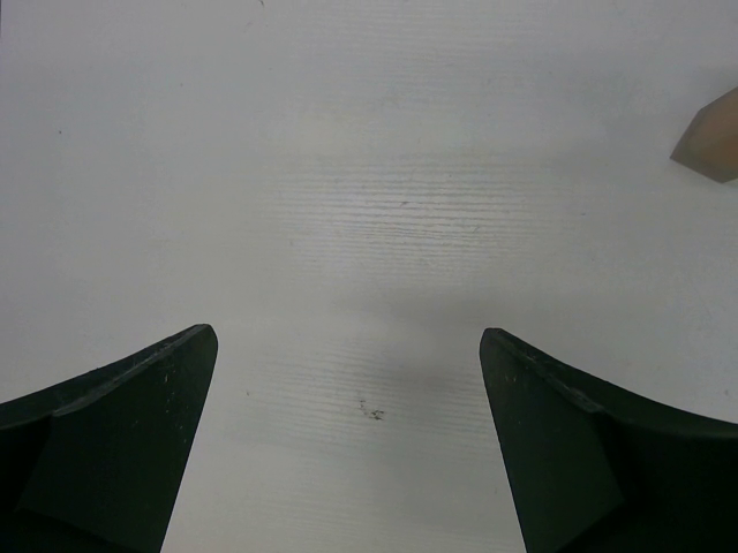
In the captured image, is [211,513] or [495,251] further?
[211,513]

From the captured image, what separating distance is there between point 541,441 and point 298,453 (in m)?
0.217

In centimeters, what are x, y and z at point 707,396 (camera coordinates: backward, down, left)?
(-24.7, 6.3, -19.0)

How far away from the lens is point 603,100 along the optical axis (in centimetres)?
25.2

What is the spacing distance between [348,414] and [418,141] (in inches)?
6.77

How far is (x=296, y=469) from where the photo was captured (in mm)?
287

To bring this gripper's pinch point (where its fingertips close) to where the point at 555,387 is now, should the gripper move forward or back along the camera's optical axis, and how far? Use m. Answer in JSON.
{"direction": "back", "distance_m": 0.057}

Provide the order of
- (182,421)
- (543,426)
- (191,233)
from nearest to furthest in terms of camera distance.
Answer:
(543,426) → (182,421) → (191,233)

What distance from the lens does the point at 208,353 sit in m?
0.145

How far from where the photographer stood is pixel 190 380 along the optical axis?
13.0 centimetres

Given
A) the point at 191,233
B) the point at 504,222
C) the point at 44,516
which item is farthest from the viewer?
the point at 191,233

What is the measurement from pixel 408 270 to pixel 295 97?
0.424 ft

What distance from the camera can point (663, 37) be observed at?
246 mm

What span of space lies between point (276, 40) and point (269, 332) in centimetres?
18.4

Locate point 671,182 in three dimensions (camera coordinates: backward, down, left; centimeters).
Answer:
(-24.7, -5.6, -17.0)

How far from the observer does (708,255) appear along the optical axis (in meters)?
0.245

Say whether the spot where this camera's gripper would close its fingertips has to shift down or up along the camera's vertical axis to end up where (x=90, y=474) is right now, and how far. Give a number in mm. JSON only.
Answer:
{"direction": "down", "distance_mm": 18}

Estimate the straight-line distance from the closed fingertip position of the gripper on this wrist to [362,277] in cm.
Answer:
12.9

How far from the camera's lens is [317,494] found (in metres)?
0.285

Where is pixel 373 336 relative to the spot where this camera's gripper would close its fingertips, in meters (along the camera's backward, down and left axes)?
(-0.127, 0.016, -0.011)

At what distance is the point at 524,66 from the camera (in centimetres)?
25.8

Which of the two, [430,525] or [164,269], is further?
[164,269]

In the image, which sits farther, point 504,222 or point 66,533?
point 504,222

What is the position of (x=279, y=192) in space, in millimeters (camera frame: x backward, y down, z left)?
(-284, -57, 53)

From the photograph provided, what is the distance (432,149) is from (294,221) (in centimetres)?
9.5

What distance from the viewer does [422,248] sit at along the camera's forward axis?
27.0 centimetres

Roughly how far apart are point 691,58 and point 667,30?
20mm
